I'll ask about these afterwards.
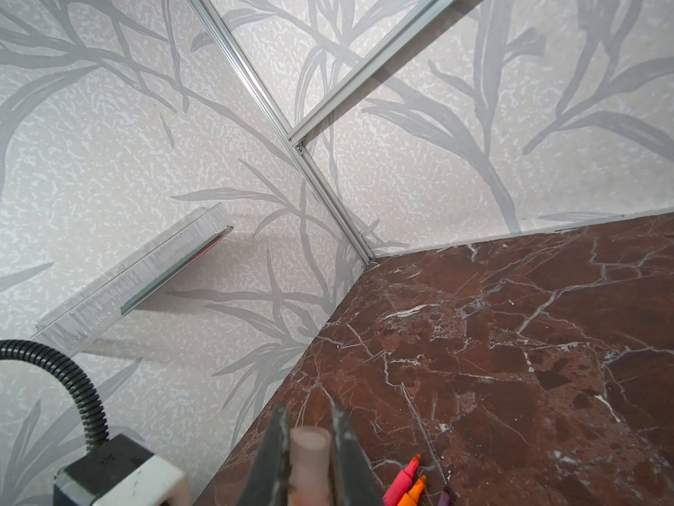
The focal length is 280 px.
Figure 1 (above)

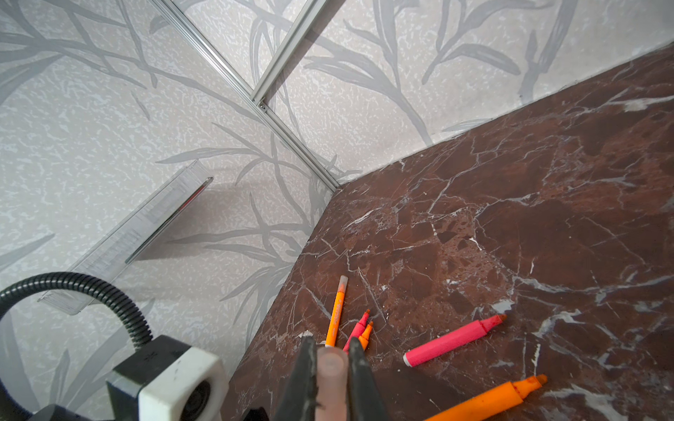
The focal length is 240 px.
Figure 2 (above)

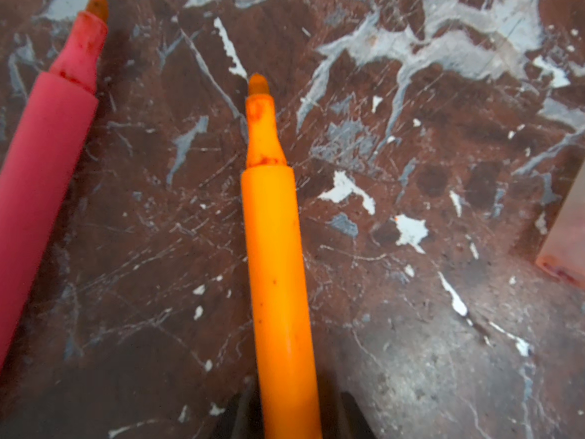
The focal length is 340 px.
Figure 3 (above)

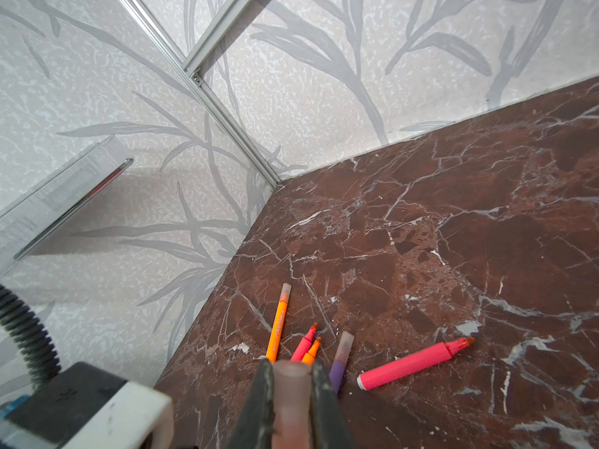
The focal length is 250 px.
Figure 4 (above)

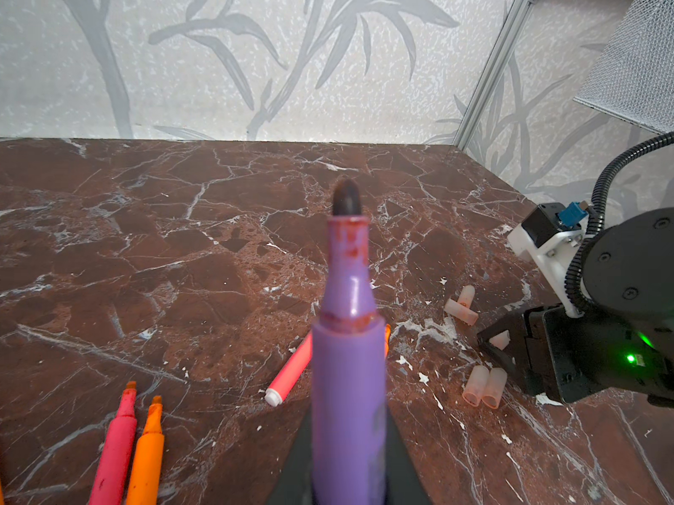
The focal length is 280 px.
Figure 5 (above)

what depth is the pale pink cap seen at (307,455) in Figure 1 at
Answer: 7.7 cm
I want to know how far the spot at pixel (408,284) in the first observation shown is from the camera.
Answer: 64.3 cm
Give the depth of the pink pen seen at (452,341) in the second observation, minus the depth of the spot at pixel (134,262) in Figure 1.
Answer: -17.8 cm
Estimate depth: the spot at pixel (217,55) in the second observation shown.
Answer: 71.4 cm
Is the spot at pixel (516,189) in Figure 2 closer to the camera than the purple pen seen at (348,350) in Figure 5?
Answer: no
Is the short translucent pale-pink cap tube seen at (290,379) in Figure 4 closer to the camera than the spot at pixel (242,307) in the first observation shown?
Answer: yes
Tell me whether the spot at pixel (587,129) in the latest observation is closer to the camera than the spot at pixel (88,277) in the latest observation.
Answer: no
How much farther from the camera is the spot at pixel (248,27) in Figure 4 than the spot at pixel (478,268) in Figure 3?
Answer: 44.9 cm
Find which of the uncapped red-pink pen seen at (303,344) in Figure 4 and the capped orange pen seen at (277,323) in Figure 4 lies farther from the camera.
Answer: the capped orange pen
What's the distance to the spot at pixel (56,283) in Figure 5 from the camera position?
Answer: 27.0 cm
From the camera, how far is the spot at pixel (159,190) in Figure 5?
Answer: 39.0 cm
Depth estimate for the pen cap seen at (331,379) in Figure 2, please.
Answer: 7.0 cm
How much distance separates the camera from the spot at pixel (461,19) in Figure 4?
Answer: 41.5 cm
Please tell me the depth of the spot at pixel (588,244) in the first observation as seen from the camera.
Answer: 45.9 cm
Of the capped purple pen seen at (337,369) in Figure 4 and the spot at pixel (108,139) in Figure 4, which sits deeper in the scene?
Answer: the spot at pixel (108,139) in Figure 4
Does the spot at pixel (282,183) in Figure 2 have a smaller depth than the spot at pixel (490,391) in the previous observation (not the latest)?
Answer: no
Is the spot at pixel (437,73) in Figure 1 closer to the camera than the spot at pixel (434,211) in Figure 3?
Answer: no
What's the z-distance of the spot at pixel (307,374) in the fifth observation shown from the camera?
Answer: 25.1 cm
